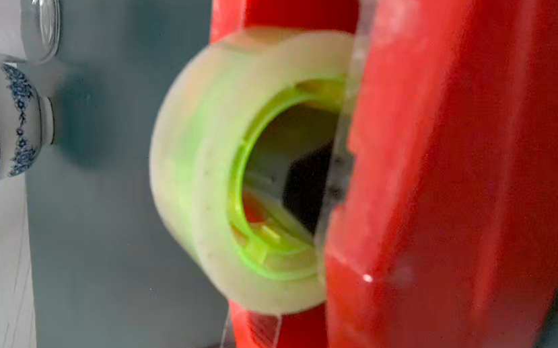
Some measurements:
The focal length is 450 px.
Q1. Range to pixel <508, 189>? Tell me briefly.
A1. The distance from the camera to pixel <508, 189> is 73 mm.

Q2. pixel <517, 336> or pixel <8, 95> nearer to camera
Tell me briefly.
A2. Of pixel <517, 336> and pixel <8, 95>, the camera is closer to pixel <517, 336>.

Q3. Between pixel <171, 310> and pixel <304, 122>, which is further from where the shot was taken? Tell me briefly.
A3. Of pixel <304, 122> and pixel <171, 310>, the one with the larger depth is pixel <171, 310>.

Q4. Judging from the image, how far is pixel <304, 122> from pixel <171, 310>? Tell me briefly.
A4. Pixel <304, 122> and pixel <171, 310> sit about 225 mm from each other.

